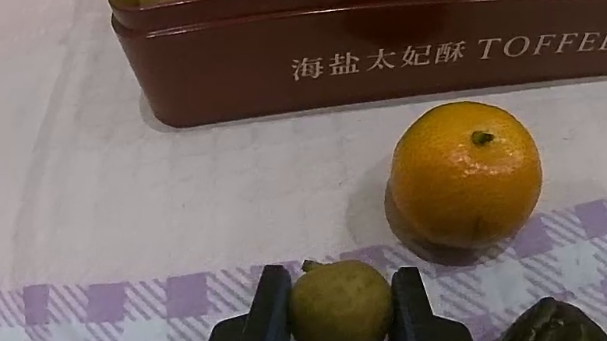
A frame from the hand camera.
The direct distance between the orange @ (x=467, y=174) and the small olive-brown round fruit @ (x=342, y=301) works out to 43mm.
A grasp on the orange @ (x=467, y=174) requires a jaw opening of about 40mm.
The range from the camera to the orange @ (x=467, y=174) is 114mm.
